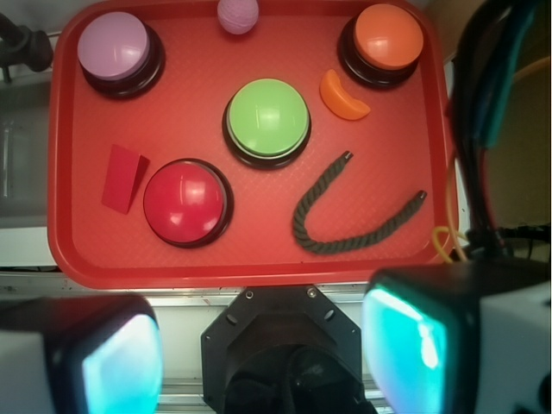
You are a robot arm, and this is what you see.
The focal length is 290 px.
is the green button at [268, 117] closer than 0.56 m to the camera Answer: yes
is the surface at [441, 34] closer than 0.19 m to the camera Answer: no
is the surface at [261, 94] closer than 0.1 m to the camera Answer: no
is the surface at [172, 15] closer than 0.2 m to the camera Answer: no
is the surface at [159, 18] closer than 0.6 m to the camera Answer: yes
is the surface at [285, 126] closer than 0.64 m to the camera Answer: yes
